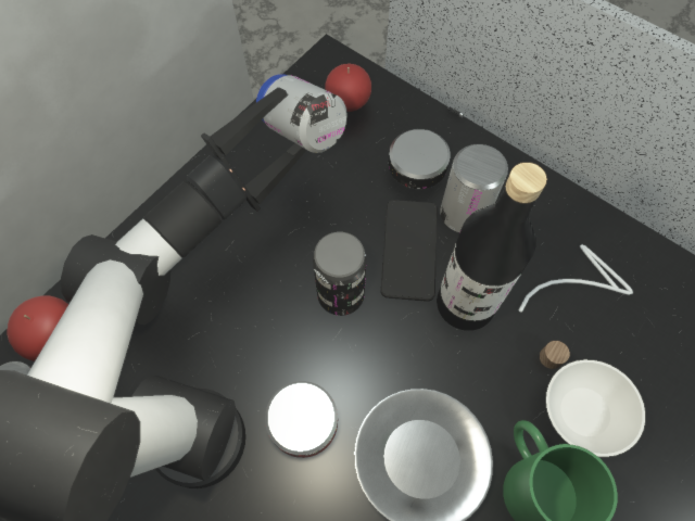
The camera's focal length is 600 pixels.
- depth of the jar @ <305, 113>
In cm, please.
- 69.9cm
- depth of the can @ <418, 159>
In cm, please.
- 84.4cm
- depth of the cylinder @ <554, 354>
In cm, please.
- 73.7cm
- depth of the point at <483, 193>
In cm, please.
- 73.4cm
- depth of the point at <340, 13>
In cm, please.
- 188.6cm
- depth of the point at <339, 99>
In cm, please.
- 72.3cm
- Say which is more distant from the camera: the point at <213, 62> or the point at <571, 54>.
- the point at <213, 62>
